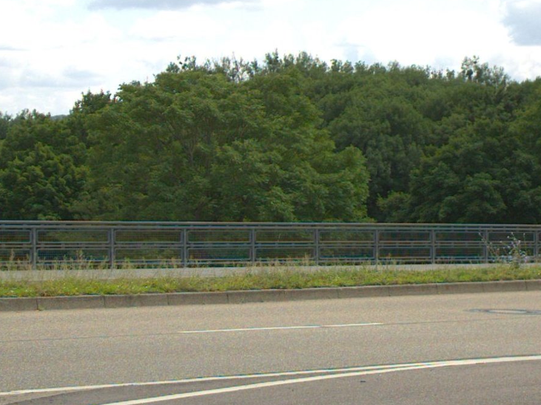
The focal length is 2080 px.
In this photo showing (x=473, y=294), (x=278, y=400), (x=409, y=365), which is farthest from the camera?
(x=473, y=294)

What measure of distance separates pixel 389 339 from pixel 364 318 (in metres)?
3.34

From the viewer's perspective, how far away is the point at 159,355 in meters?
17.0

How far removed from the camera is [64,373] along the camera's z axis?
15.2 metres

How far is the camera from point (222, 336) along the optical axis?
63.8 feet

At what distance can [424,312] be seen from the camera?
24055 mm

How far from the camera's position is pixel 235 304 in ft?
82.0

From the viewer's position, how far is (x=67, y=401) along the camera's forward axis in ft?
43.3

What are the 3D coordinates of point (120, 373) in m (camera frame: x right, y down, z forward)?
(-1.11, 1.26, 15.36)

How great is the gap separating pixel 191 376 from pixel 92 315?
7.27 metres

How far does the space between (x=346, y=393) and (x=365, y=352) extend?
3462mm

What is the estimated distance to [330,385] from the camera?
14831 mm

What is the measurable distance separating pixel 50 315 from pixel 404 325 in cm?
376

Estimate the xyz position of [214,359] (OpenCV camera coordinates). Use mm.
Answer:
(-452, 1260, 16808)

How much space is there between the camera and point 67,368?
15.6 meters

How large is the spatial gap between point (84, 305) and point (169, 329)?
3207 mm

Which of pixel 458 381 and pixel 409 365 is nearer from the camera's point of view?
pixel 458 381

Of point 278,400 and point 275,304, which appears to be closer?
point 278,400

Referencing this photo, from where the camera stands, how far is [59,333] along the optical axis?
63.5 ft

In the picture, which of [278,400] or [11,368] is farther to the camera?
[11,368]

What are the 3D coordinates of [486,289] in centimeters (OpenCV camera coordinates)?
(295, 118, 2856)

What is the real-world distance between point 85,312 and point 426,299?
5652 mm

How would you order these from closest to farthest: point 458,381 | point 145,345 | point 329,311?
point 458,381 → point 145,345 → point 329,311
